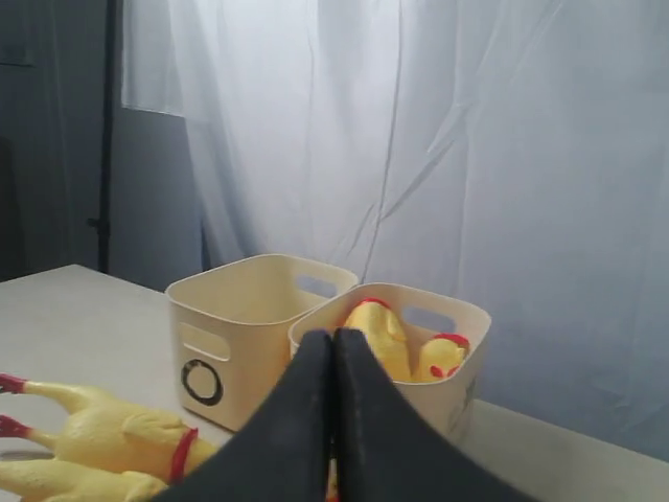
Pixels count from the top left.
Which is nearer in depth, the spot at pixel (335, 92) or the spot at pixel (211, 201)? Of the spot at pixel (335, 92) and the spot at pixel (211, 201), the one in front from the camera's view is the spot at pixel (335, 92).
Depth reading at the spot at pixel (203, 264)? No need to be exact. The range from the camera to the spot at pixel (203, 264) is 1174 mm.
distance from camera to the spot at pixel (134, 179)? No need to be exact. Looking through the camera, the spot at pixel (134, 179) is about 1234 mm away.
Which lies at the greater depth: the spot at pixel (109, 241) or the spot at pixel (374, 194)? In terms of distance to the camera, between the spot at pixel (109, 241) and the spot at pixel (374, 194) the larger belongs to the spot at pixel (109, 241).
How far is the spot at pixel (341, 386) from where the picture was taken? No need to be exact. The picture puts the spot at pixel (341, 386) at a depth of 92 mm.
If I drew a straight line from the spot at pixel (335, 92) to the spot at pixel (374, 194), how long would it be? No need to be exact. Straight-line distance, the spot at pixel (335, 92) to the spot at pixel (374, 194): 184 mm.
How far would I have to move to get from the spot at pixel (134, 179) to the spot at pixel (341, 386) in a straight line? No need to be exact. Measured in 3D, the distance from the spot at pixel (134, 179) to the spot at pixel (341, 386) is 1245 mm.
